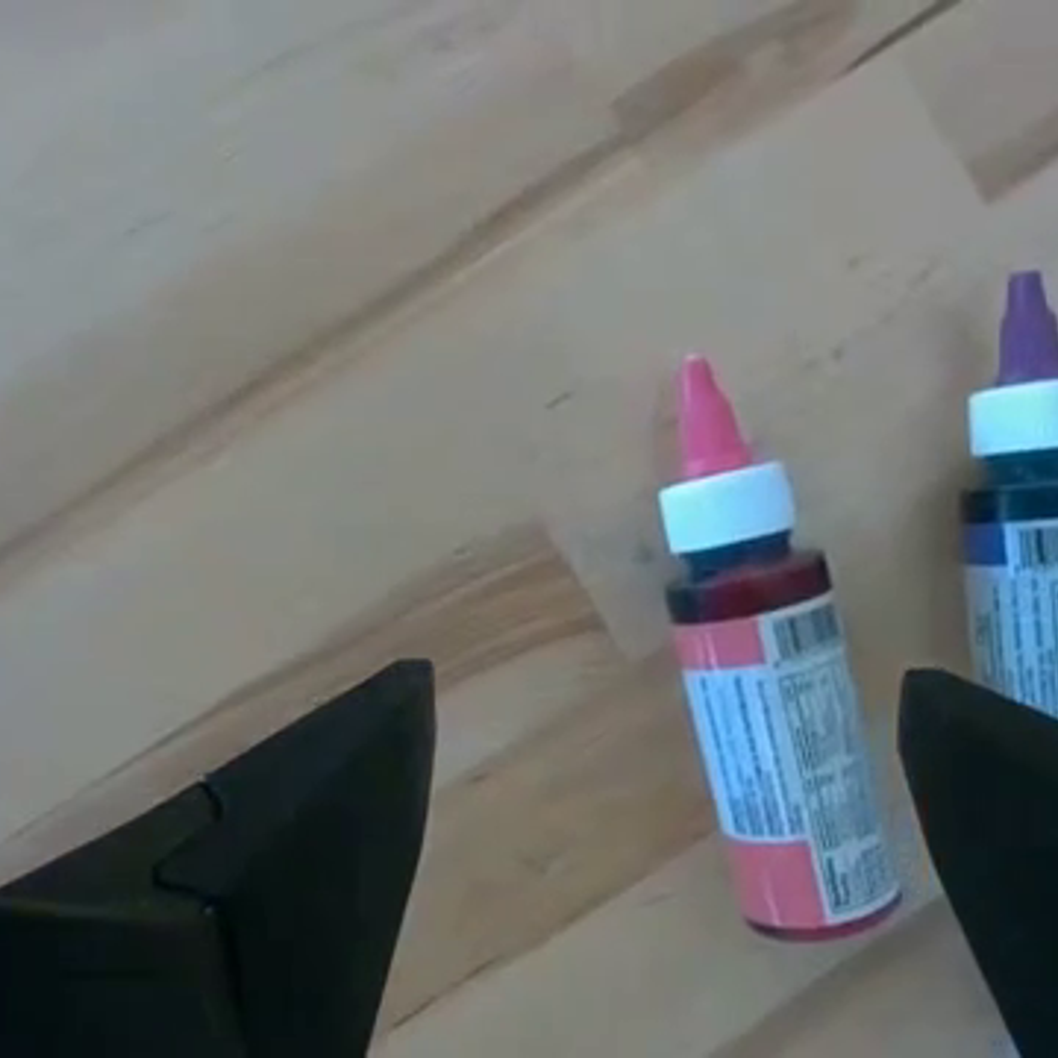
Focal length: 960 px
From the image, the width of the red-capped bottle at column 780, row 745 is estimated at 3.3 centimetres.
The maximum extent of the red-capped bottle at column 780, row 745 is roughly 12.1 centimetres.
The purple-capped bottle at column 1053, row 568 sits 19.1 centimetres from the camera.
